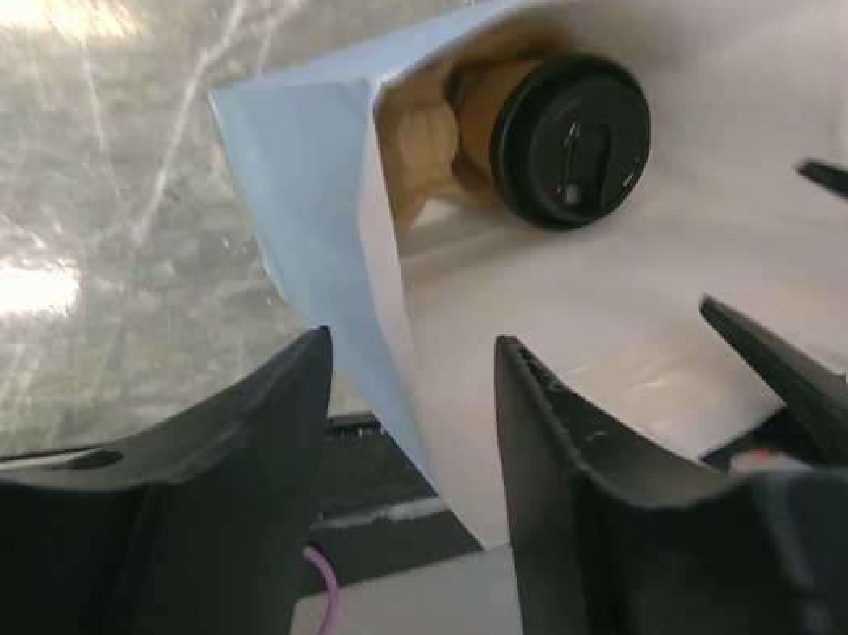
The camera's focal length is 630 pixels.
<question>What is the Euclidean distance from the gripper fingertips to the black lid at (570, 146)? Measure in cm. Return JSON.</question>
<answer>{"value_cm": 18.4}</answer>
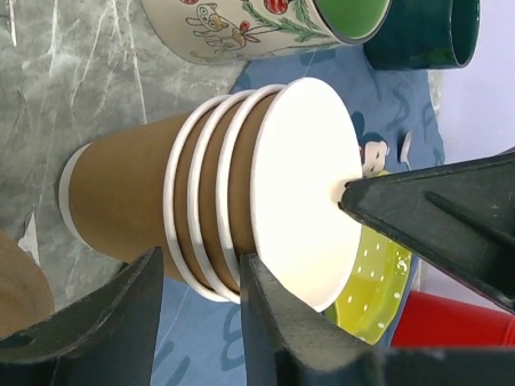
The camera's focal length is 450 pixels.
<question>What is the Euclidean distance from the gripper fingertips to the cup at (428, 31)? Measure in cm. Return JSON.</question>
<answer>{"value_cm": 36.7}</answer>
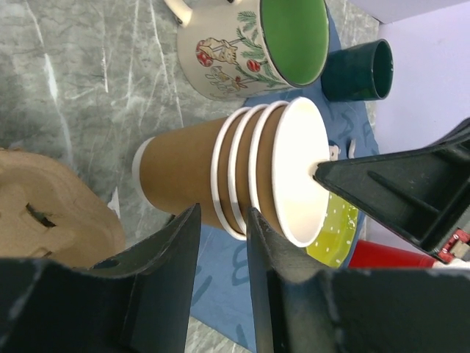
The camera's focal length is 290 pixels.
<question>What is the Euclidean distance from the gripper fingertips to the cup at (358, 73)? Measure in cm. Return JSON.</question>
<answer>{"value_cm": 37.6}</answer>
